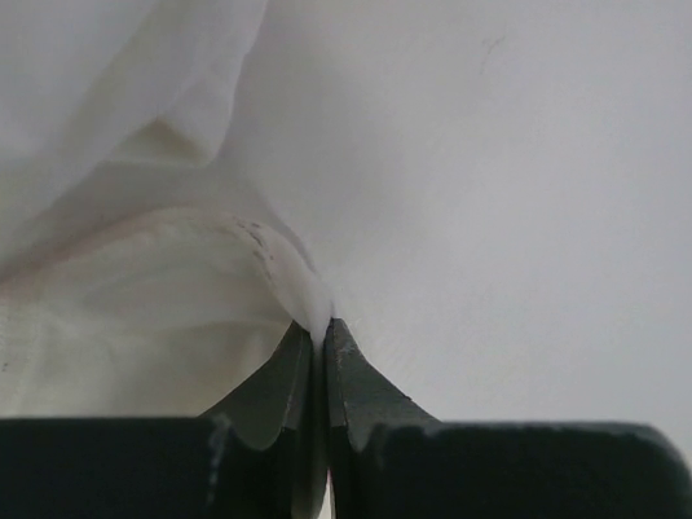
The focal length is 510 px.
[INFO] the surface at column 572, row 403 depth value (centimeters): 22.8
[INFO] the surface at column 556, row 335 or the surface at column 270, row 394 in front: surface at column 270, row 394
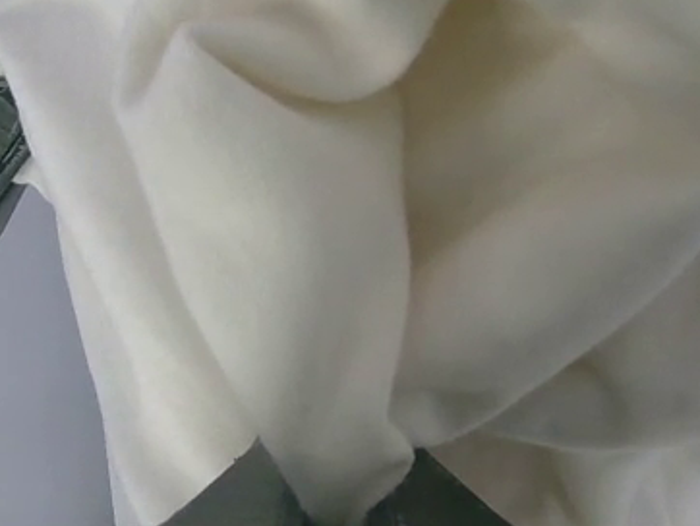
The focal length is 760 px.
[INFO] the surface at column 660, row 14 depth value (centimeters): 10.1
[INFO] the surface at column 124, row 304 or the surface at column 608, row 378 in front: surface at column 608, row 378
